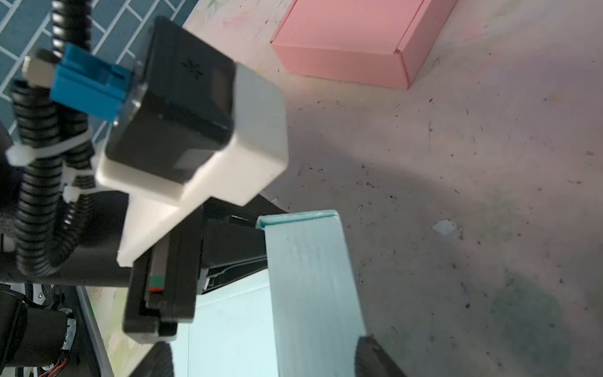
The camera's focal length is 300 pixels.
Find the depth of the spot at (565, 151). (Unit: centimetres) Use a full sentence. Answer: The camera is separated from the spot at (565, 151) by 21 cm.
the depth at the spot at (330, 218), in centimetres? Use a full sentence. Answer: The spot at (330, 218) sits 16 cm from the camera.
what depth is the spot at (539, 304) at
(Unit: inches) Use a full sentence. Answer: The spot at (539, 304) lies at roughly 8 in from the camera.
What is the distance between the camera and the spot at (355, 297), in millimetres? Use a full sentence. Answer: The z-distance from the camera to the spot at (355, 297) is 142 mm.
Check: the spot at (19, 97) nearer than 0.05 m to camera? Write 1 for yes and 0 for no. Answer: 0
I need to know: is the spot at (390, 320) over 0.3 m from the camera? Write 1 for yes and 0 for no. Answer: 0
